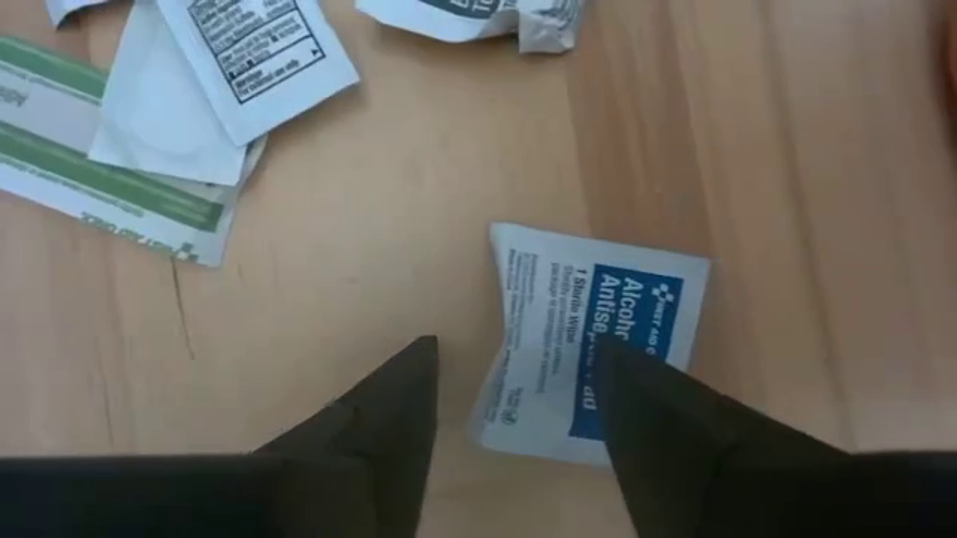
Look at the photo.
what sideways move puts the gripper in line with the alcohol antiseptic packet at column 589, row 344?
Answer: 1.5 centimeters right
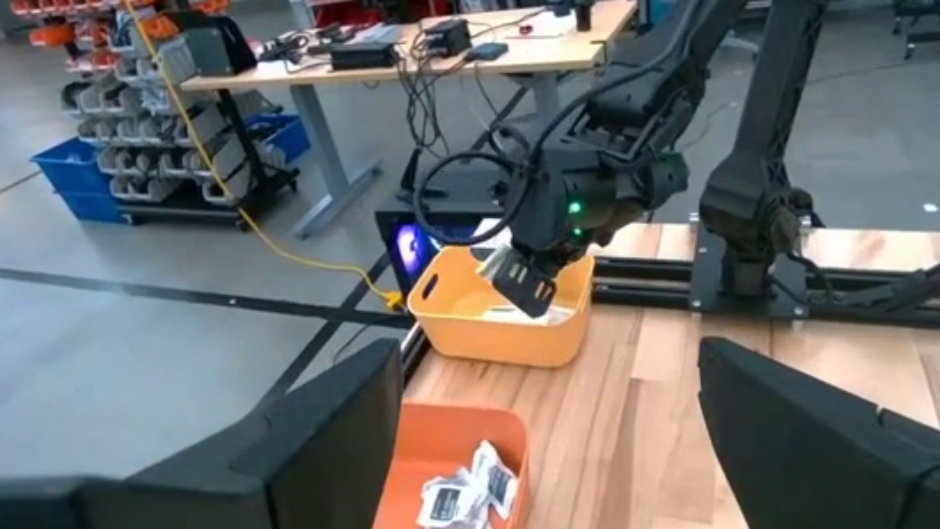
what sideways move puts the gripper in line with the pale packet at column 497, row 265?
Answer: 1.7 centimeters left
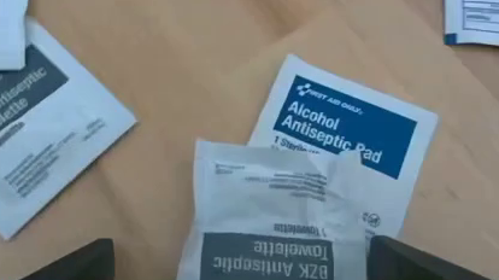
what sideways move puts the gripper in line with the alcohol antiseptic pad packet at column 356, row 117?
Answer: 3.5 centimeters right
